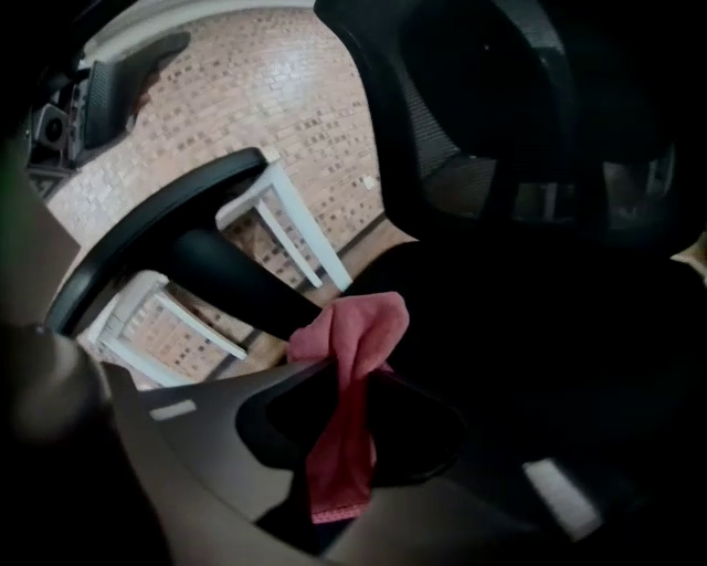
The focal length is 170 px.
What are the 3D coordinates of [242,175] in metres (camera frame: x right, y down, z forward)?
(-0.089, -0.081, 0.105)

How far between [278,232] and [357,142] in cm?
94.7

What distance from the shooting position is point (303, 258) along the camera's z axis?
3.460ft

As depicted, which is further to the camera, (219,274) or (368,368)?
(219,274)

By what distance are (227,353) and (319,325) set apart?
1.257 metres

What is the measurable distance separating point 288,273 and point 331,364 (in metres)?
1.084

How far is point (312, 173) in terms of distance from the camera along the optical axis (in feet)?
3.207

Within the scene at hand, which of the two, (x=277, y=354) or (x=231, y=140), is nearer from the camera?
(x=231, y=140)

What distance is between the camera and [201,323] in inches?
29.50

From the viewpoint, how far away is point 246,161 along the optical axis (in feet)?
0.339

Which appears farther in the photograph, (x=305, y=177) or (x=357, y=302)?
(x=305, y=177)

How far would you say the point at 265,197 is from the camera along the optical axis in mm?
862

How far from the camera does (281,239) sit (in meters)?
0.932

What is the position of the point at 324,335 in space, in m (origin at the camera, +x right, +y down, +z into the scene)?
(-0.021, 0.040, 0.108)

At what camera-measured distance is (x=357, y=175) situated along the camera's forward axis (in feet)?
3.896

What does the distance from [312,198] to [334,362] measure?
1.133 metres

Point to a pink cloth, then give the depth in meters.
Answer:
(351, 331), 0.105 meters

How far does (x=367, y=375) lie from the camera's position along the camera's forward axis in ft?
0.314
